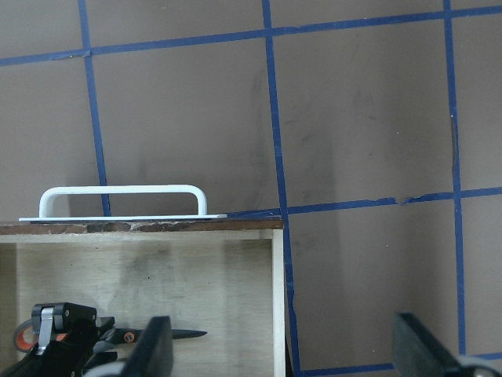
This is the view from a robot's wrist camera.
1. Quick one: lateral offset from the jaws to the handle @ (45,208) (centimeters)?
left by 22.2cm
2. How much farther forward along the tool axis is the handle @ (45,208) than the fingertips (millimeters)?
210mm
